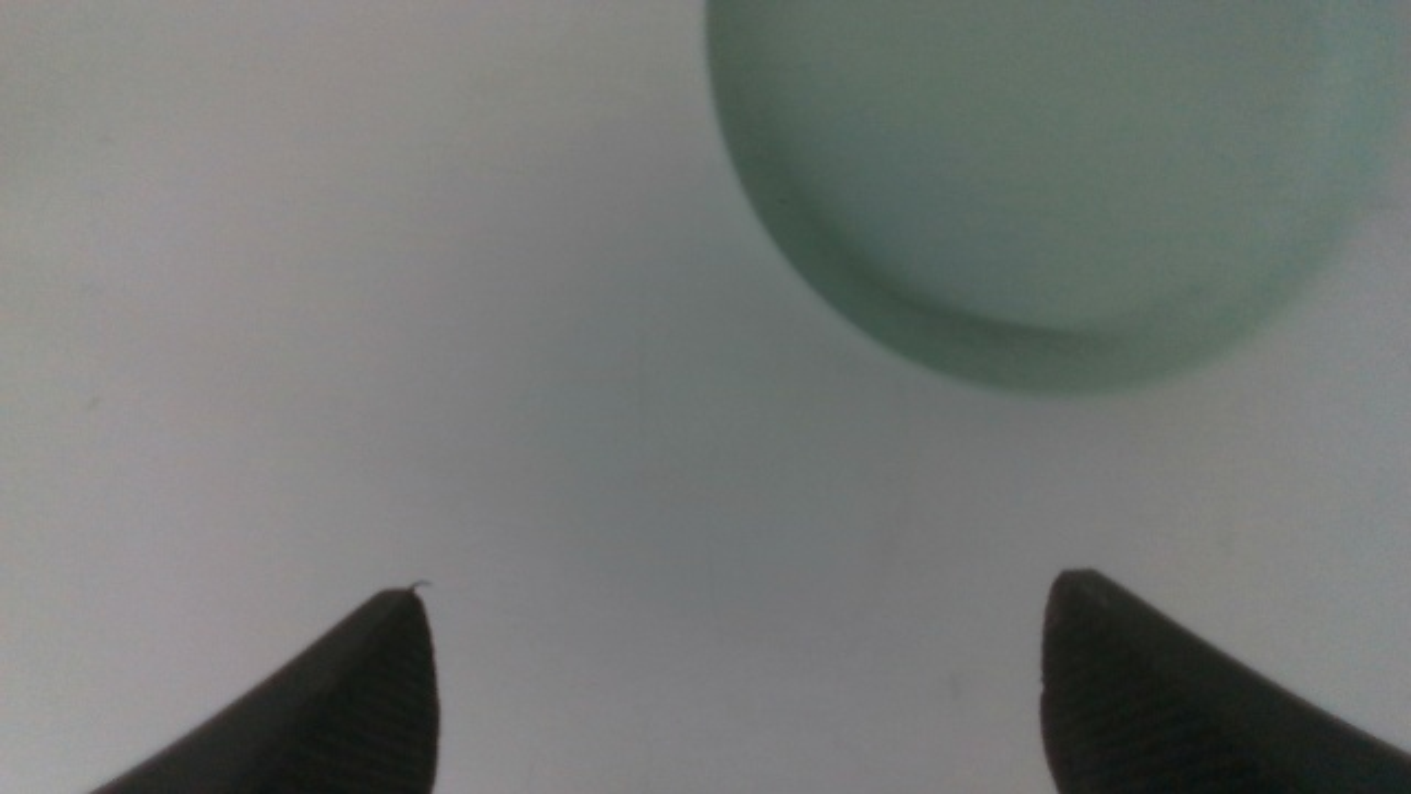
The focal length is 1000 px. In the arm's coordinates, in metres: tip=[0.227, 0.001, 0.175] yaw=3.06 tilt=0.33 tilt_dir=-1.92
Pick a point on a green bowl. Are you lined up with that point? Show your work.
Green bowl: pixel (1059, 179)
Where the gripper would land: (677, 472)
Error right in the picture ≈ 0.108 m
Error up in the picture ≈ 0.075 m
Picture right, in the arm's axes = (cos(yaw), sin(yaw)) = (cos(3.06), sin(3.06)) = (-0.997, 0.082)
Picture up, in the arm's axes = (-sin(yaw), cos(yaw)) = (-0.082, -0.997)
Move = error right · picture right + error up · picture up = 0.108 · (-0.997, 0.082) + 0.075 · (-0.082, -0.997) = (-0.114, -0.066) m
Target = tip + move = (0.227, 0.001) + (-0.114, -0.066) = (0.113, -0.065) m
Distance to move = √((-0.114)² + (-0.066)²) = 0.132 m
Lined up (within 0.02 m)? 0.132 ≥ 0.02, so no
